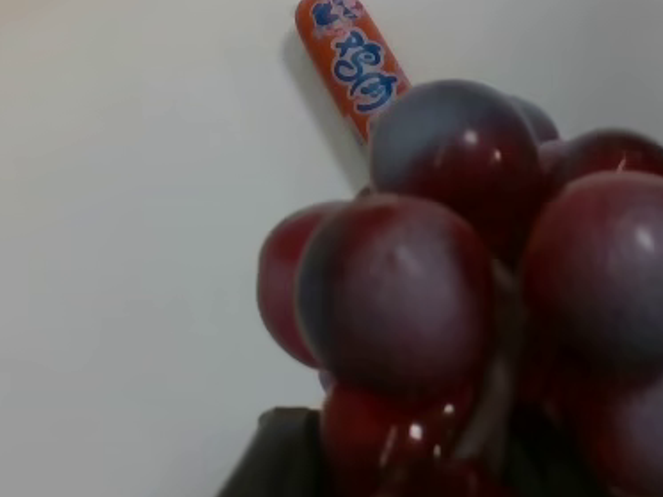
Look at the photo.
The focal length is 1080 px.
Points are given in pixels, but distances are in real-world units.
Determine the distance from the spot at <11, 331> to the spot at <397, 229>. approx 37.0 centimetres
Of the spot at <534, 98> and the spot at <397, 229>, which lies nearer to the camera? Closer: the spot at <397, 229>
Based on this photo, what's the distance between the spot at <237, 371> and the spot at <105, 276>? They're about 6.6 centimetres apart.
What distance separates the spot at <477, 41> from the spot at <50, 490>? Somewhere around 24.2 centimetres.
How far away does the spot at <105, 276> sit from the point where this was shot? I'd estimate 43.6 centimetres.
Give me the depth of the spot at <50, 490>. Roughly 42.8 centimetres.
